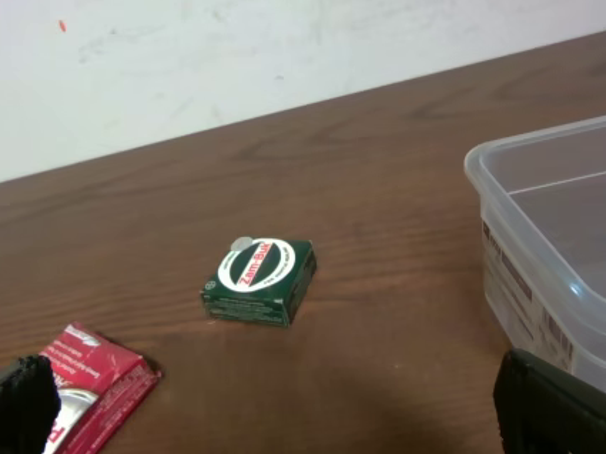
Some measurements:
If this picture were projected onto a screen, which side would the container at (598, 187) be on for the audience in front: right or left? right
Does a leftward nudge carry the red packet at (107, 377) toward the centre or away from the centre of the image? away from the centre
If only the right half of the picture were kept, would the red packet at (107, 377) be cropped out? yes
